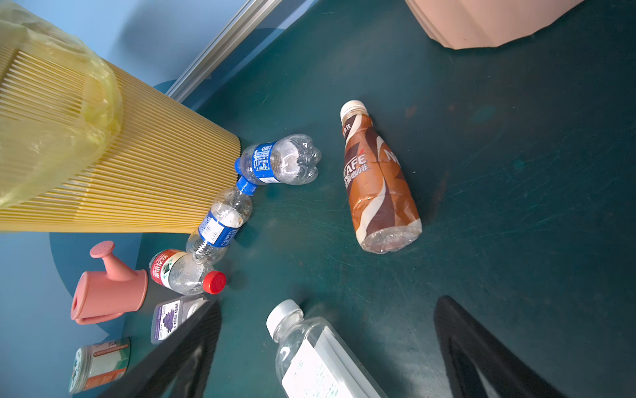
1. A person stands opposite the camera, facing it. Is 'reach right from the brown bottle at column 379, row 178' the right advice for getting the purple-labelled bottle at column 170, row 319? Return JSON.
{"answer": "yes"}
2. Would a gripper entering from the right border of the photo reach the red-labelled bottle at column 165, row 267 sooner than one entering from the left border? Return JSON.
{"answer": "no"}
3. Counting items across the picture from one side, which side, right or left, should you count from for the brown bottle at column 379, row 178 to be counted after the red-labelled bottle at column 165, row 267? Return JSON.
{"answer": "left"}
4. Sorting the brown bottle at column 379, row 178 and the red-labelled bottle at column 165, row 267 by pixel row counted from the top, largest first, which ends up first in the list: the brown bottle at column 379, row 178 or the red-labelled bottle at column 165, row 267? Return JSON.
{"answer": "the red-labelled bottle"}
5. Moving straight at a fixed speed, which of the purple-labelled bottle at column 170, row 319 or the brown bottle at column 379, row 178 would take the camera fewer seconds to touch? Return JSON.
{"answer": "the brown bottle"}
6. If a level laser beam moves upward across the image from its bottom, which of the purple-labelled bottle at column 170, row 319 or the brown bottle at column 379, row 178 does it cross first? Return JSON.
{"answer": "the purple-labelled bottle"}
